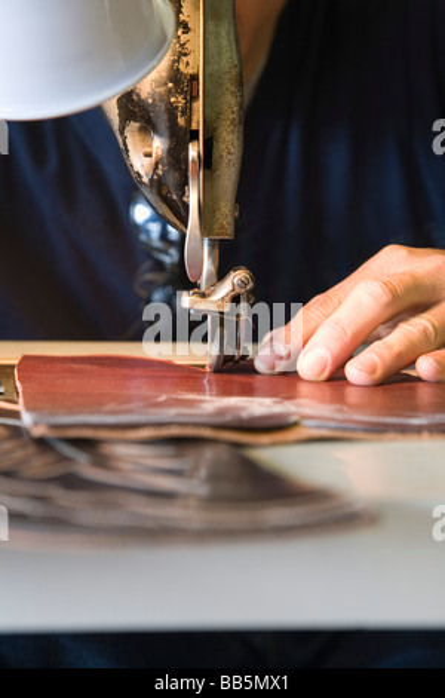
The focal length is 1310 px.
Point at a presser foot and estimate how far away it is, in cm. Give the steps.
Location: (226, 317)
Edge pixels: (220, 370), (230, 272)
Size in the image = √((230 − 220)² + (370 − 272)²) = 99 px
Actual size ≈ 4.6 cm
Depth = focal length × actual size ÷ size in the image = 1310 × 4.6 ÷ 99 = 60.9 cm
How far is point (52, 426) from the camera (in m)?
0.511
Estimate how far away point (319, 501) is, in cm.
44.5
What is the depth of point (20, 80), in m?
0.506
